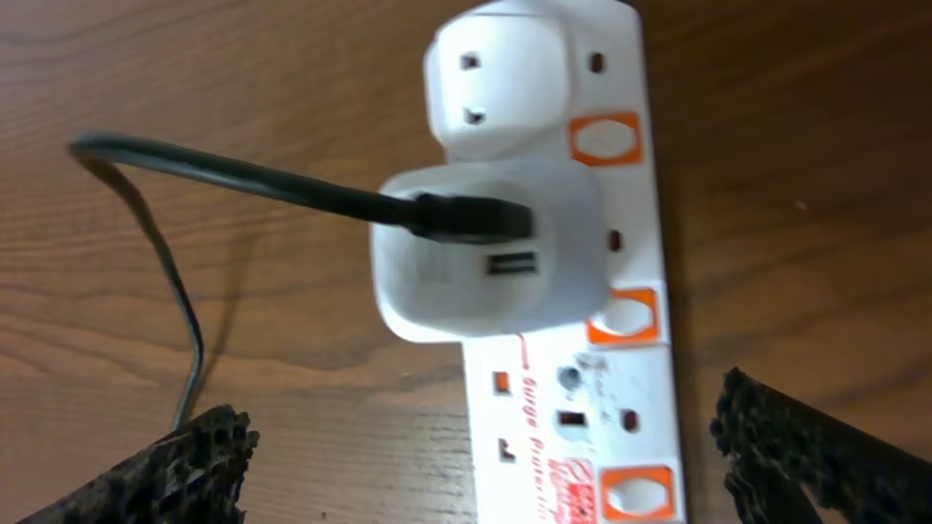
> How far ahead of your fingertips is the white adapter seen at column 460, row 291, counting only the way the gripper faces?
The white adapter seen at column 460, row 291 is 37 millimeters ahead.
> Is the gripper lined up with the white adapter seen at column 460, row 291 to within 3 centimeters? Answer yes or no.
Yes
